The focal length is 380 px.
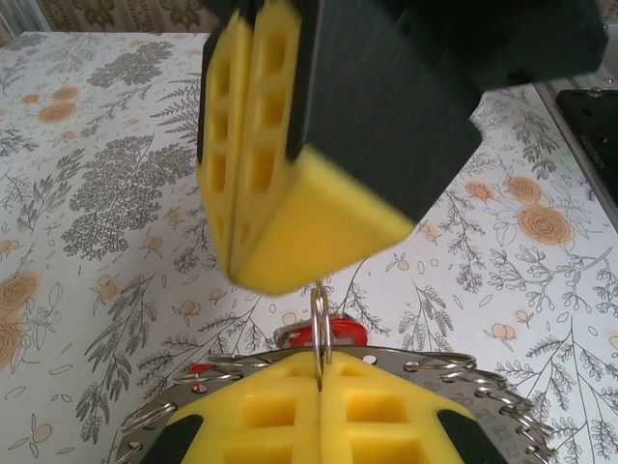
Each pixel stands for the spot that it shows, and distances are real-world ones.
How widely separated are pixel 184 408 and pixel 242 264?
0.03 m

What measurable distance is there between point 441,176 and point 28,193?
372 millimetres

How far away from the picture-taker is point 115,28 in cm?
60.6

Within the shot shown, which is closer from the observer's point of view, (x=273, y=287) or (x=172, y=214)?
(x=273, y=287)

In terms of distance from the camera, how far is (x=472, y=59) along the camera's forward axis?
95 mm

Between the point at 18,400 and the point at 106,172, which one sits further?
the point at 106,172

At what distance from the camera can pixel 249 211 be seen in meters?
0.08

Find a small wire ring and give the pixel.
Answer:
(324,324)

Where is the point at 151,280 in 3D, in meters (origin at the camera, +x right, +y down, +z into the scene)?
(-0.115, 0.034, 0.267)

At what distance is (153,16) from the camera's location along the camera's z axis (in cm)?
58.5

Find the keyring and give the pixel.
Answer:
(504, 411)

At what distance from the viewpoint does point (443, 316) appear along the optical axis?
242mm

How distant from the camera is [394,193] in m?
0.08

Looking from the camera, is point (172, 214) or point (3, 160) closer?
point (172, 214)

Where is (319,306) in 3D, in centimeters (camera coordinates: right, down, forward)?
(0.2, 1.8, 9.3)

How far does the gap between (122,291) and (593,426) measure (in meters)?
0.30

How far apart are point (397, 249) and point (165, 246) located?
175mm

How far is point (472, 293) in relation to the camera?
0.828 feet

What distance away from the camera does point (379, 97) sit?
0.234 ft
